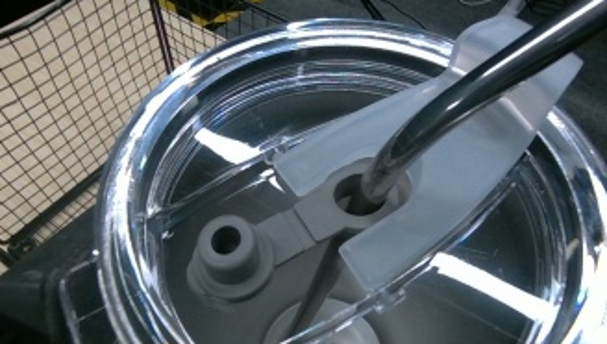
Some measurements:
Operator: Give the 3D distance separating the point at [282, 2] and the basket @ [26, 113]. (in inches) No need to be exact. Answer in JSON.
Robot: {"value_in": 53}
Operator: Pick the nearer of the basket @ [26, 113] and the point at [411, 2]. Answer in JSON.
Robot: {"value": "basket @ [26, 113]"}
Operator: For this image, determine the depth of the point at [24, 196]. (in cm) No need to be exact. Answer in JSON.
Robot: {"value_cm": 35}
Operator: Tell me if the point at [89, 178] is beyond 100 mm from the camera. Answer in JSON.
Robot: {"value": true}
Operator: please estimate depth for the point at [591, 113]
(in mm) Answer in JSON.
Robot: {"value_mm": 1398}
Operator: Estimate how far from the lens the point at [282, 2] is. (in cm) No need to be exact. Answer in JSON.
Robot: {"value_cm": 158}
